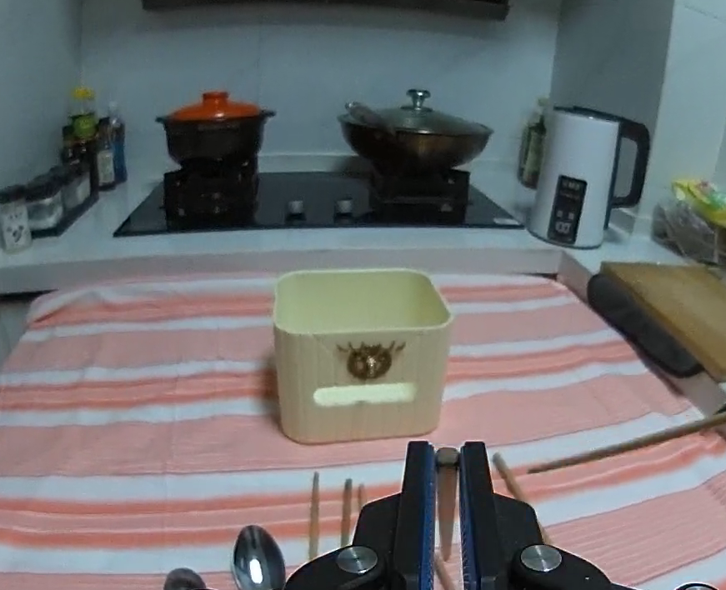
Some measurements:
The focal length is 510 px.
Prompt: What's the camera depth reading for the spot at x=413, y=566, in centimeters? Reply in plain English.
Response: The spot at x=413, y=566 has a depth from the camera of 8.1 cm.

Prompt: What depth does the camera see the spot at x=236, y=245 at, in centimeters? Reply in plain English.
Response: The camera sees the spot at x=236, y=245 at a depth of 78.9 cm.

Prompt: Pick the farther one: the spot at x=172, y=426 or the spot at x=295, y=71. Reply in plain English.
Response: Of the spot at x=172, y=426 and the spot at x=295, y=71, the more remote from the camera is the spot at x=295, y=71.

